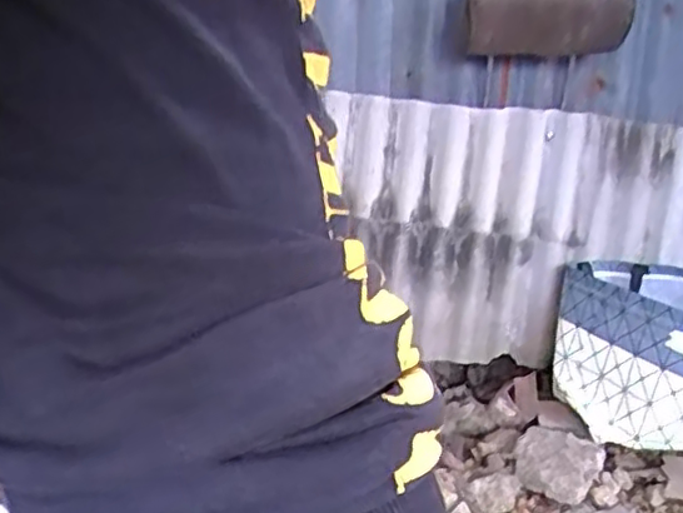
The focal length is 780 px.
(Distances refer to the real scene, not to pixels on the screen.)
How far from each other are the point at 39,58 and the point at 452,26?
1.15 meters

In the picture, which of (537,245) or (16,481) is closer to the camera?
(16,481)

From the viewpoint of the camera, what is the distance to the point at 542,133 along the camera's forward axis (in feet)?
4.37

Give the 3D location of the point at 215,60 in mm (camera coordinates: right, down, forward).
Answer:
(-25, -40, 159)

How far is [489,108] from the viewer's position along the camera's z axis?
1.32m

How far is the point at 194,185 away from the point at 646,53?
120.0 centimetres

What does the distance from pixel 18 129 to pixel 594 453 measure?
1222mm

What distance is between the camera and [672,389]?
115.8 centimetres

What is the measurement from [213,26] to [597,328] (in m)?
1.22

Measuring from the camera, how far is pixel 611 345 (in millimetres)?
1255

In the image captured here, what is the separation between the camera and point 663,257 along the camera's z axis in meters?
1.39

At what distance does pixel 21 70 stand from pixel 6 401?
0.07 metres

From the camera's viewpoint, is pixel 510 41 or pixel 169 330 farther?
pixel 510 41

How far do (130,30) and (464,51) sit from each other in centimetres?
116.1

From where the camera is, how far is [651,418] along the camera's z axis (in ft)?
3.90

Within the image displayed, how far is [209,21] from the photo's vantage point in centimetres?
16.1

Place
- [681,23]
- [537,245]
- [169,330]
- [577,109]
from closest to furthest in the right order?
[169,330] < [681,23] < [577,109] < [537,245]

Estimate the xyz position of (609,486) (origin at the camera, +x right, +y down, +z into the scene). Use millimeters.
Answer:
(426, 365, 1223)

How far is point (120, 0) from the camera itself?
0.511 feet

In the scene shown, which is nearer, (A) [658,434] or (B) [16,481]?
(B) [16,481]

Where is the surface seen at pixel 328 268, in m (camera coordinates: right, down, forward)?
(-0.003, 0.003, 0.167)

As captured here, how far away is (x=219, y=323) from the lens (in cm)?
15.0

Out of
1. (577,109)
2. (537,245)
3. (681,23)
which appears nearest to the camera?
(681,23)
